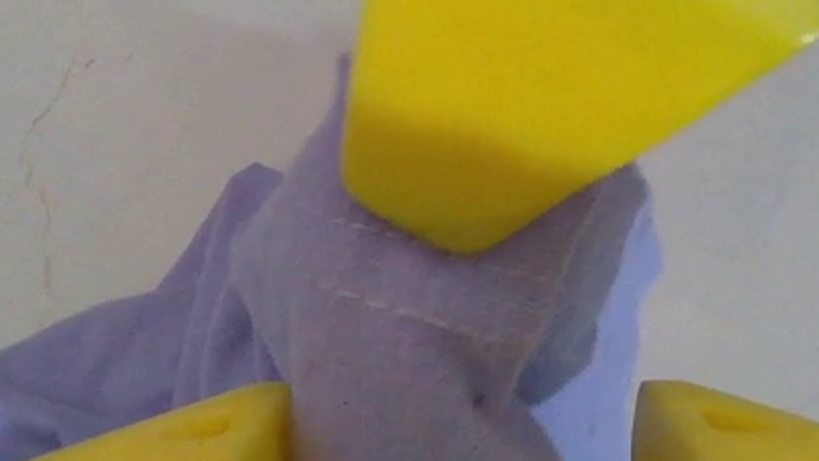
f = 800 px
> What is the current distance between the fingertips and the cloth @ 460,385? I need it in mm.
12 millimeters.
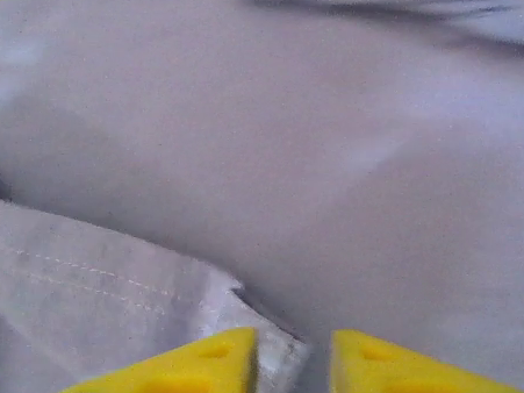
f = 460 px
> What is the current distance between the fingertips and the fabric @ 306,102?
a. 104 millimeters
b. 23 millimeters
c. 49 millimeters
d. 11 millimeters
a.
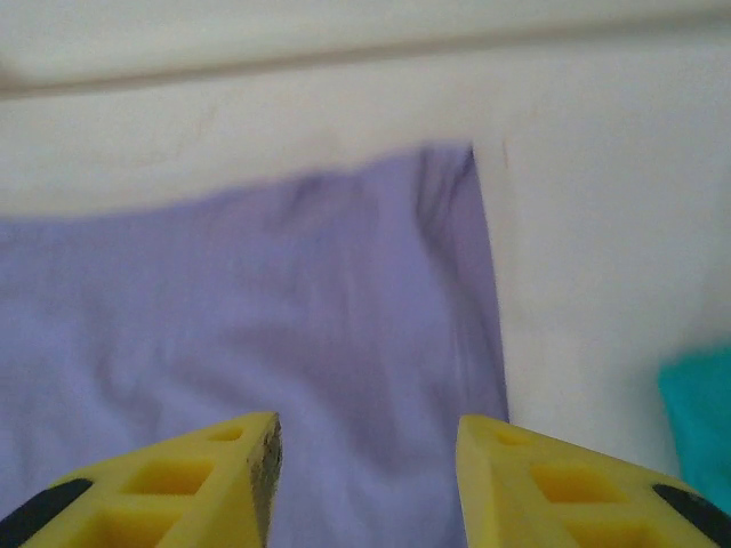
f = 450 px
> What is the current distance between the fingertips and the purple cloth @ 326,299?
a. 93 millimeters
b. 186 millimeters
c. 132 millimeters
b.
